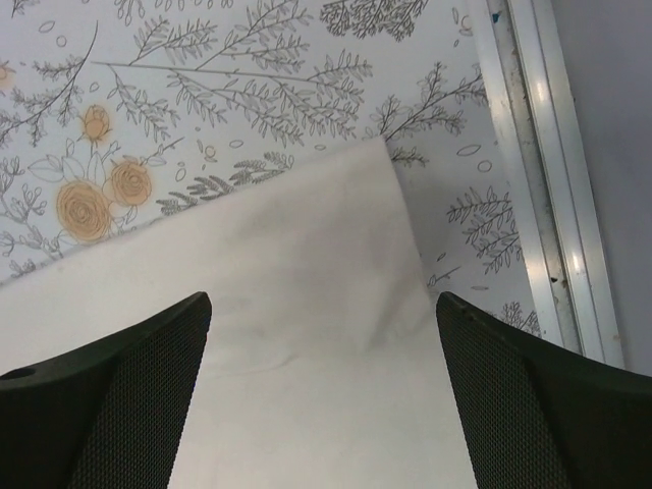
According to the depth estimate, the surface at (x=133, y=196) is 24 centimeters from the camera.
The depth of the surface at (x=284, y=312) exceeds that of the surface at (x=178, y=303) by 11 centimeters.
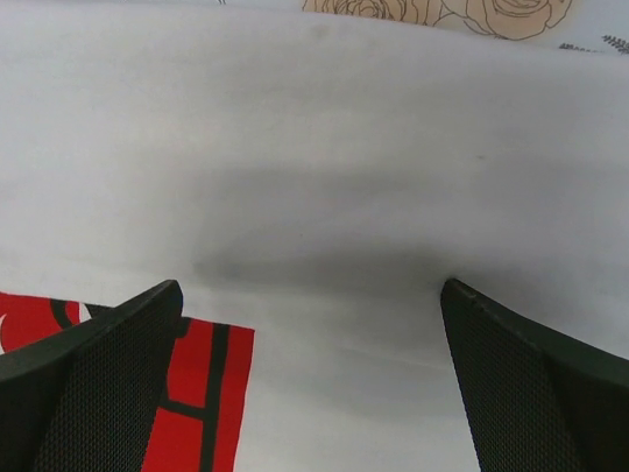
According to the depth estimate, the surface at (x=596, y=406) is 7 centimeters from the camera.
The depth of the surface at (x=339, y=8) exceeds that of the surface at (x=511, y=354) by 4 centimeters.
